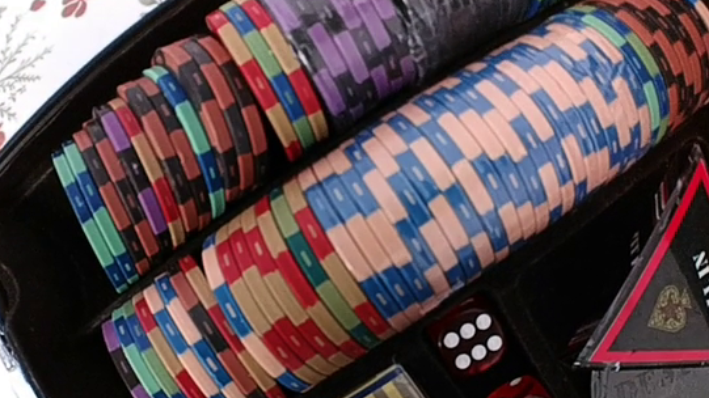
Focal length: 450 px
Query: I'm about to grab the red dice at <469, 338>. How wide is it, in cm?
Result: 1.6 cm
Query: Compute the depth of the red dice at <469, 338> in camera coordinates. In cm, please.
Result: 9.9 cm
